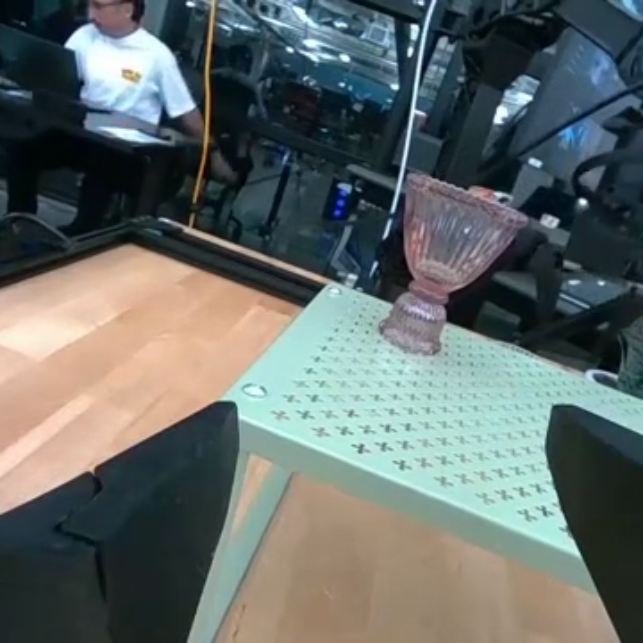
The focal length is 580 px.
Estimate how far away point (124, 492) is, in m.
0.069
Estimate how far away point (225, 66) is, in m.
2.923
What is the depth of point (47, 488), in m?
0.326
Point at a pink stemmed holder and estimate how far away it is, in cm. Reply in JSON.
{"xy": [461, 229], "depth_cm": 29.5}
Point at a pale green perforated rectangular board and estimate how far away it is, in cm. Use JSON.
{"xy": [413, 429], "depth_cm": 23.9}
